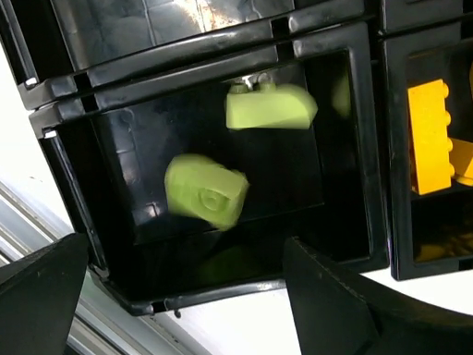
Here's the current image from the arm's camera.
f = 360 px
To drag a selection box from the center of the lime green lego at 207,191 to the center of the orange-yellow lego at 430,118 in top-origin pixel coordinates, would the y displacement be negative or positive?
Negative
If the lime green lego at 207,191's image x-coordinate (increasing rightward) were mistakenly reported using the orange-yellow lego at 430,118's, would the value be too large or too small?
Too large
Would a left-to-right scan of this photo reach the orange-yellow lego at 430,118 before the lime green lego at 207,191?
No
